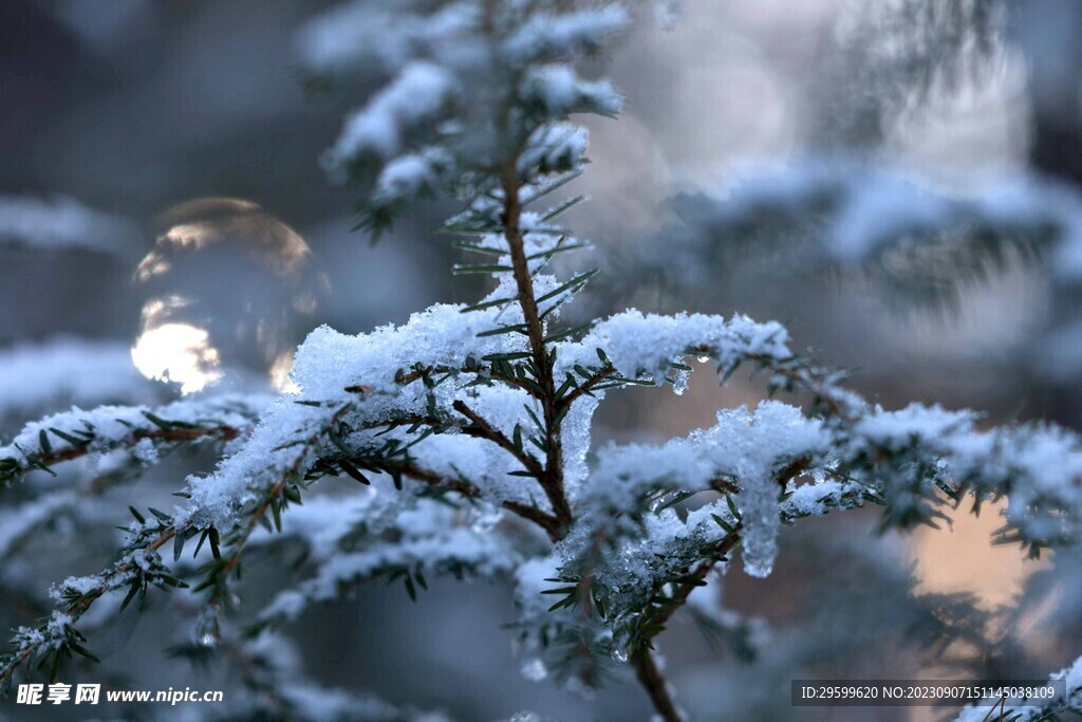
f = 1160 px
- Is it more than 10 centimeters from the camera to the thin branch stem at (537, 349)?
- Yes.
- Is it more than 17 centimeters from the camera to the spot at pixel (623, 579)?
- Yes.
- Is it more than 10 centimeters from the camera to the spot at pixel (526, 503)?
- Yes.
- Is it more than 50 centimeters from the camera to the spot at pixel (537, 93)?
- No.
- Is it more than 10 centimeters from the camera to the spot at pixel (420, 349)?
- Yes.
